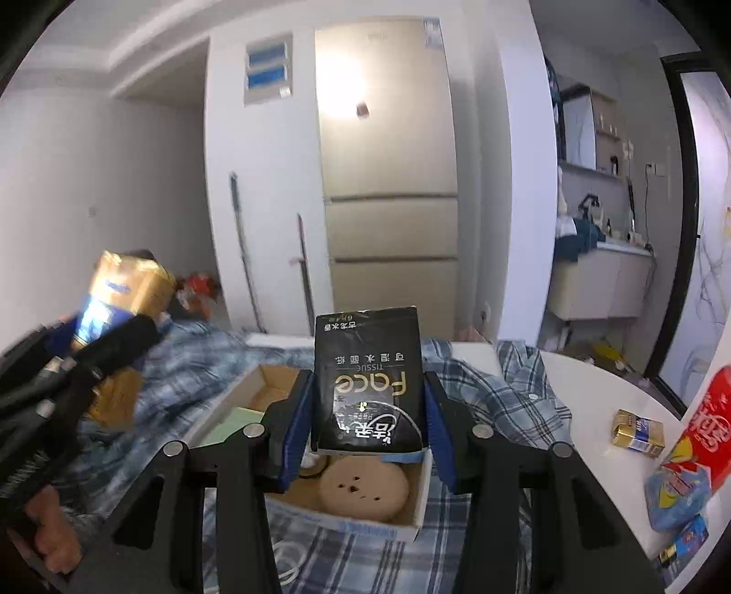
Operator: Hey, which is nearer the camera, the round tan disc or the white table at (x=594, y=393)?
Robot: The round tan disc.
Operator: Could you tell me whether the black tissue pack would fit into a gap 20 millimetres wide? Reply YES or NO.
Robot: NO.
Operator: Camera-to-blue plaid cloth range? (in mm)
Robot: Roughly 287 millimetres.
